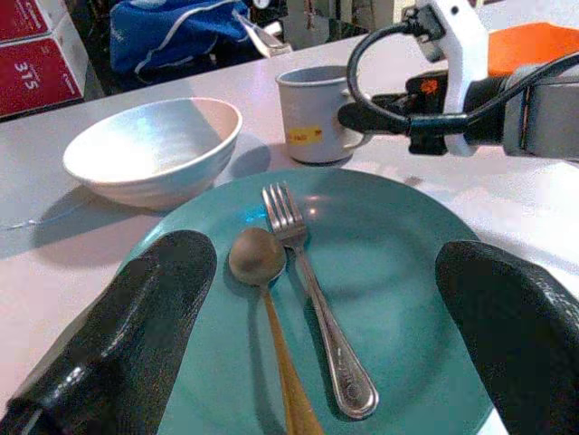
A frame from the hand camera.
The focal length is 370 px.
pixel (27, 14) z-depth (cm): 55.9
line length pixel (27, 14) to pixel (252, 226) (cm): 56.4
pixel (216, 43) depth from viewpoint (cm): 71.5
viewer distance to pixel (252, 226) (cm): 27.7
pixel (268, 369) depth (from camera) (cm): 19.3
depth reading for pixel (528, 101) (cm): 21.3
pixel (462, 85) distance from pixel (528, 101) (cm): 3.8
